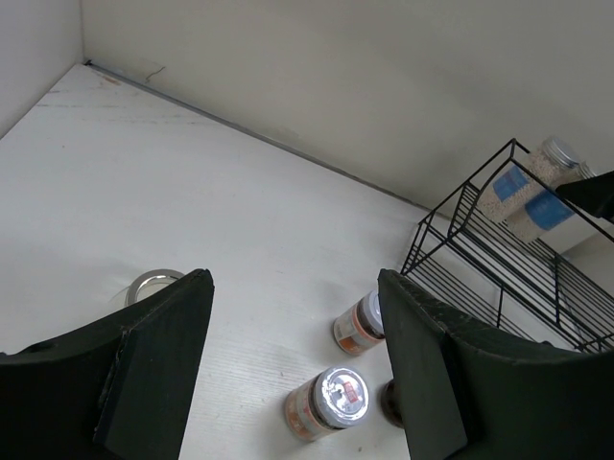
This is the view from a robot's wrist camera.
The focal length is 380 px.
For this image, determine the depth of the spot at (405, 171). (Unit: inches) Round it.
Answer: 31 inches from the camera.
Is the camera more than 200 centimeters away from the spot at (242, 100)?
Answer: No.
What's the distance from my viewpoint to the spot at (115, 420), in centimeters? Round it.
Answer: About 7 centimeters from the camera.
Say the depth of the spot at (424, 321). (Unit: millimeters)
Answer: Roughly 89 millimeters.
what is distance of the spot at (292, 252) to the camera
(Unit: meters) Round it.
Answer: Maybe 0.58 meters.
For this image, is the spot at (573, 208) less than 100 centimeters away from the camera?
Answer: Yes.
